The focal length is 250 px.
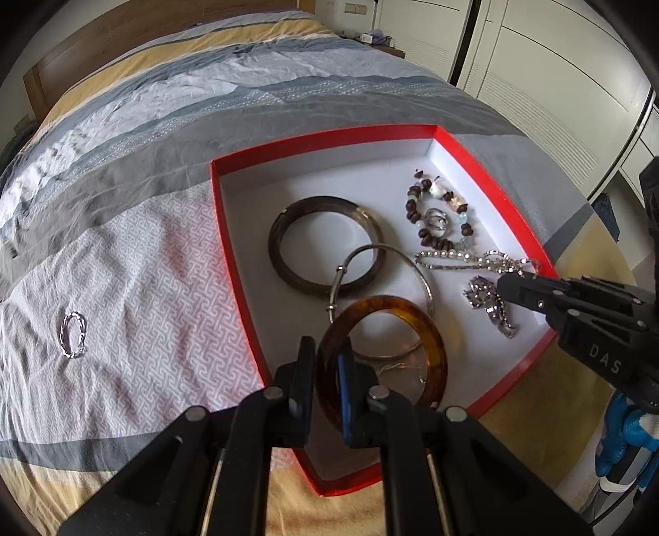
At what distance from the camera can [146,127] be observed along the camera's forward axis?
0.266 m

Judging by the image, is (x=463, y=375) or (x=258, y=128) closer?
(x=463, y=375)

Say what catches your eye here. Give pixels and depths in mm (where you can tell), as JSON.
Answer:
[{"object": "amber bangle", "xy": [433, 342]}, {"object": "beaded bracelet", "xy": [416, 205]}, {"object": "red box", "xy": [231, 264], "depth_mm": 120}, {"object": "dark bangle", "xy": [275, 246]}, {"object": "thin silver bangle", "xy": [363, 251]}, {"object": "silver ring", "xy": [73, 334]}]

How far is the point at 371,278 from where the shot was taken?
0.148 metres

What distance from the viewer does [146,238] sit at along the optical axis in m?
0.159

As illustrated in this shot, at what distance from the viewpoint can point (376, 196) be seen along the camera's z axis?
188 mm

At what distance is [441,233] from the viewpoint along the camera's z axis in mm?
177

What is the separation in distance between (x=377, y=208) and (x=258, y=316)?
115 mm

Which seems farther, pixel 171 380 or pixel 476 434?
pixel 171 380

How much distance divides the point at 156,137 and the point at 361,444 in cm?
37.9

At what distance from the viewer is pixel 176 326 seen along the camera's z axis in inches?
5.26

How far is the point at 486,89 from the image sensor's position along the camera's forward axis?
2.589 feet

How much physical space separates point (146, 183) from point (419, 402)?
28.8 centimetres

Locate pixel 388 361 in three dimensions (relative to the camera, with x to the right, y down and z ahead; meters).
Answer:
(0.035, 0.047, 0.135)

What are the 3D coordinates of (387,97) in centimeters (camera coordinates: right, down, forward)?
(9.4, -27.7, 30.9)

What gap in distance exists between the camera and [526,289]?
0.120 m

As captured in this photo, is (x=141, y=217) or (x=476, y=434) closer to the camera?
(x=476, y=434)

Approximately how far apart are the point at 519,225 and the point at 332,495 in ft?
0.696
